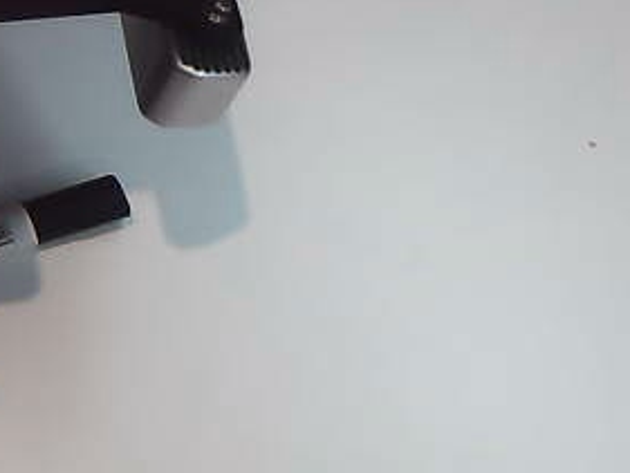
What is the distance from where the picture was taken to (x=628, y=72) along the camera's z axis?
1.502 feet

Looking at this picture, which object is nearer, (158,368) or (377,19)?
(158,368)

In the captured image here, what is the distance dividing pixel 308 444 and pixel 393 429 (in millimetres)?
33

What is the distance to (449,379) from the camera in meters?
0.385

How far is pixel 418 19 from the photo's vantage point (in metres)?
0.436

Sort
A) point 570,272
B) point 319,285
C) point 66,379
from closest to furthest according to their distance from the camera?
point 66,379
point 319,285
point 570,272

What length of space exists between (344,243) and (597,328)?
0.112 m

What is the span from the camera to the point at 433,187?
41.2 centimetres

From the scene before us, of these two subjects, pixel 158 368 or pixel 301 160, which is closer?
pixel 158 368

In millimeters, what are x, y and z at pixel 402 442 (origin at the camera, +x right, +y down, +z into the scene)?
(31, 76, 372)

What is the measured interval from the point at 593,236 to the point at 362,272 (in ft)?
0.348

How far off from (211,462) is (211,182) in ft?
0.337

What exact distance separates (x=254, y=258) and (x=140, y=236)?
40mm

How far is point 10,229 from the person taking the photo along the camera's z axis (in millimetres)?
351

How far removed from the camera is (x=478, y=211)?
0.414 m

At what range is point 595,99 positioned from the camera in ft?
1.468

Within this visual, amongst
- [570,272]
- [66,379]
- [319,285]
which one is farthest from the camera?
[570,272]

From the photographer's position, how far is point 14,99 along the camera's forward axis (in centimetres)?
38.0

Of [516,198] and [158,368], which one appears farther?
[516,198]

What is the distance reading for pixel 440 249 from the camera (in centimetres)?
40.4

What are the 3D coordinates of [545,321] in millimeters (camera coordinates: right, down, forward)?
(93, 34, 405)

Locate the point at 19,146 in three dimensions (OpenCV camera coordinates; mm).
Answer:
(-99, -29, 375)

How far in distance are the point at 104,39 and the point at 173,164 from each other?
0.169ft
